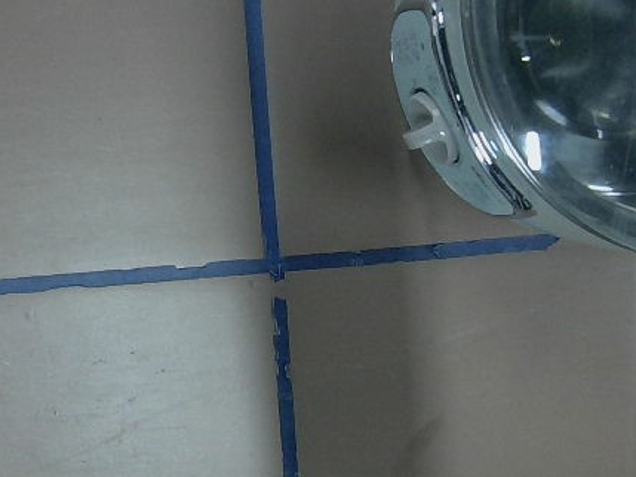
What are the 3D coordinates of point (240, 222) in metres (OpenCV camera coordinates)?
(-0.048, -0.010, 0.428)

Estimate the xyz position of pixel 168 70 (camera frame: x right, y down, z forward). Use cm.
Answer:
(-8.9, -10.0, 40.8)

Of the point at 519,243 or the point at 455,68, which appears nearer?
the point at 455,68

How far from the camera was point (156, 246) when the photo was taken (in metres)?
0.42

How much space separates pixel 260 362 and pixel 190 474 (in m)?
0.09

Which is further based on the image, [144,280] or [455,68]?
[144,280]

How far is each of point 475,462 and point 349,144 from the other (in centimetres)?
23.4

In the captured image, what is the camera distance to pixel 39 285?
42.1 cm

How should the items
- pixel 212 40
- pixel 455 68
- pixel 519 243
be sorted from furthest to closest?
pixel 519 243, pixel 212 40, pixel 455 68

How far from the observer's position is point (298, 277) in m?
0.44

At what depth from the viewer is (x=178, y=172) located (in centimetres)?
41.9

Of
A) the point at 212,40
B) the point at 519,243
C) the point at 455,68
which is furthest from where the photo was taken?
the point at 519,243

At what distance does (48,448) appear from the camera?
17.36 inches

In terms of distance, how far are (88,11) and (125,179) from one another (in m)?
0.10

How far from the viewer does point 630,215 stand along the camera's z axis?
313 mm

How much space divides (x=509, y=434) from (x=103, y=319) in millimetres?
282

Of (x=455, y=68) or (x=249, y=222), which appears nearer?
(x=455, y=68)

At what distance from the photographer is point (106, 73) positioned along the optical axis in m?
0.40

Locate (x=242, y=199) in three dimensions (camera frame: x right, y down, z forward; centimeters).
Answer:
(-4.7, -2.4, 42.6)

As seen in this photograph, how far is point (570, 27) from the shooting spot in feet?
1.21

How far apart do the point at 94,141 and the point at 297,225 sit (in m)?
0.14

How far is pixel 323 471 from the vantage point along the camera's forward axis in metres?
0.46

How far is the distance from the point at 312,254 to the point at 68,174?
15.8cm
